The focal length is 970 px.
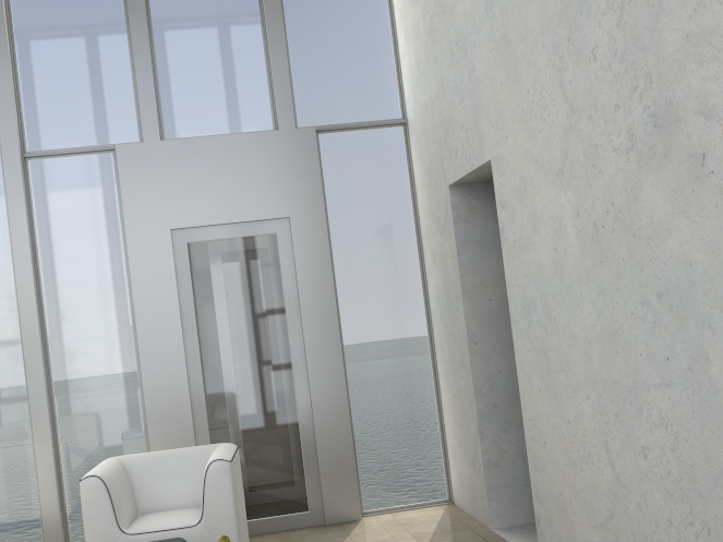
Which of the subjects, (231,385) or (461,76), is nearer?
(461,76)

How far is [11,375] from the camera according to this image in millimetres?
6349

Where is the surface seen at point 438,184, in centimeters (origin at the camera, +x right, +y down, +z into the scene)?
(49, -55, 616)

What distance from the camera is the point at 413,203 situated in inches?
269

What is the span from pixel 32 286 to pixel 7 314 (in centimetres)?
28

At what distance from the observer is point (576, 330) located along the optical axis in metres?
4.13

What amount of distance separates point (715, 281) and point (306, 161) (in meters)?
4.02

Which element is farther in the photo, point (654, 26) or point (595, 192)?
point (595, 192)

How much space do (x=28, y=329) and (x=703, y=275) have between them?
15.1ft

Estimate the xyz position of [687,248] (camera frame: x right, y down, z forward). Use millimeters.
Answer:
(1044, -73, 3112)

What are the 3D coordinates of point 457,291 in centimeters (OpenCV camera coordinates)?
(59, 13, 599)

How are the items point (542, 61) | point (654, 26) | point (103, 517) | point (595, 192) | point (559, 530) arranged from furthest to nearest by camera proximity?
1. point (103, 517)
2. point (559, 530)
3. point (542, 61)
4. point (595, 192)
5. point (654, 26)

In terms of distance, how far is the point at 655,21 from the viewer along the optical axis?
125 inches

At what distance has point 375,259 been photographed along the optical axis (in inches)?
267

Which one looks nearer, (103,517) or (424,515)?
(103,517)

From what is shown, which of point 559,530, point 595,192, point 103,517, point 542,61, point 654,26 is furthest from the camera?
point 103,517

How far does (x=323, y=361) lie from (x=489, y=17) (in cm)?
270

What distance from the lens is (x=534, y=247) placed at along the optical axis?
14.8 feet

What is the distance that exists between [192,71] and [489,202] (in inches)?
89.7

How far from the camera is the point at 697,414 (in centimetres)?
316

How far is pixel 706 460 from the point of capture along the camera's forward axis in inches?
123

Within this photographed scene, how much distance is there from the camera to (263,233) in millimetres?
6570

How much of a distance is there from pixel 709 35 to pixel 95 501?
3816mm
